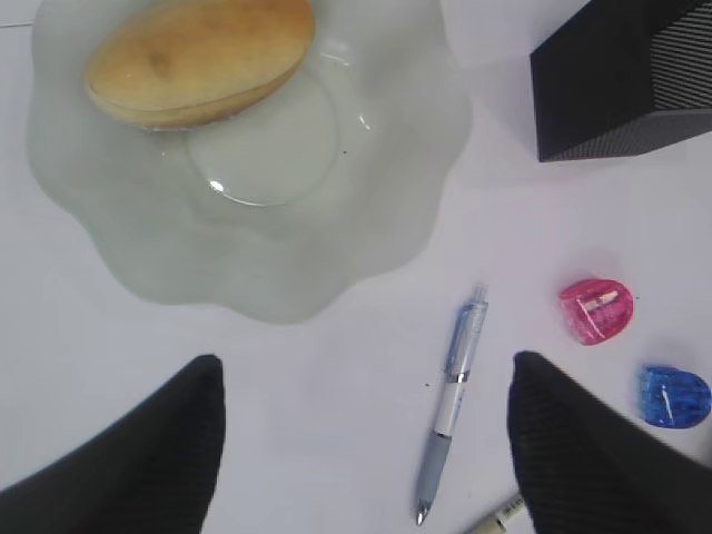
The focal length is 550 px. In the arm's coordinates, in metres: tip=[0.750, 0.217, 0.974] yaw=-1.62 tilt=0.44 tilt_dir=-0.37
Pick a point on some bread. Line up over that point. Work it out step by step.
Bread: at (191, 61)
Going straight down, the gripper lands at: (309, 317)
Error right in the image ≈ -0.061 m
Error up in the image ≈ 0.125 m
Image right, in the arm's axes = (cos(yaw), sin(yaw)) = (cos(-1.62), sin(-1.62)) = (-0.049, -0.999)
Image up, in the arm's axes = (-sin(yaw), cos(yaw)) = (0.999, -0.049)
Move = error right × image right + error up × image up = -0.061 × (-0.049, -0.999) + 0.125 × (0.999, -0.049) = (0.128, 0.055) m
Goal = tip + move = (0.750, 0.217) + (0.128, 0.055) = (0.878, 0.272) m
Length of the move = √(0.128² + 0.055²) = 0.139 m
Lined up before moving (within 0.02 m)? 0.139 ≥ 0.02, so no
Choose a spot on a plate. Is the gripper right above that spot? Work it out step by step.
Plate: at (258, 214)
Going straight down, the gripper lands at: (309, 317)
Error right in the image ≈ -0.031 m
Error up in the image ≈ 0.061 m
Image right, in the arm's axes = (cos(yaw), sin(yaw)) = (cos(-1.62), sin(-1.62)) = (-0.049, -0.999)
Image up, in the arm's axes = (-sin(yaw), cos(yaw)) = (0.999, -0.049)
Move = error right × image right + error up × image up = -0.031 × (-0.049, -0.999) + 0.061 × (0.999, -0.049) = (0.062, 0.028) m
Goal = tip + move = (0.750, 0.217) + (0.062, 0.028) = (0.812, 0.245) m
Length of the move = √(0.062² + 0.028²) = 0.068 m
Lined up (within 0.02 m)? 0.068 ≥ 0.02, so no
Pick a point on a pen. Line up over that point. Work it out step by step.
Pen: at (471, 317)
Going straight down, the gripper lands at: (309, 317)
Error right in the image ≈ 0.097 m
Error up in the image ≈ 0.002 m
Image right, in the arm's axes = (cos(yaw), sin(yaw)) = (cos(-1.62), sin(-1.62)) = (-0.049, -0.999)
Image up, in the arm's axes = (-sin(yaw), cos(yaw)) = (0.999, -0.049)
Move = error right × image right + error up × image up = 0.097 × (-0.049, -0.999) + 0.002 × (0.999, -0.049) = (-0.003, -0.097) m
Goal = tip + move = (0.750, 0.217) + (-0.003, -0.097) = (0.747, 0.120) m
Length of the move = √((-0.003)² + (-0.097)²) = 0.097 m
Lined up before moving (within 0.02 m)? 0.097 ≥ 0.02, so no
